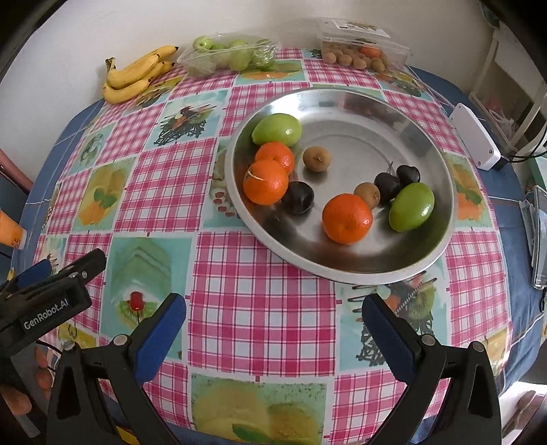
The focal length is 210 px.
How far into the scene is the surface at (247, 139), counting from the camera?
A: 6.4cm
B: 35.4cm
C: 20.0cm
D: 11.3cm
Answer: C
Work out how far the surface at (342, 123) is from the surface at (247, 139).
A: 23.0cm
B: 12.6cm
Answer: B
How far off is the surface at (160, 268) from whoever took this picture?
A: 3.5cm
B: 18.5cm
C: 10.6cm
D: 6.0cm
Answer: B
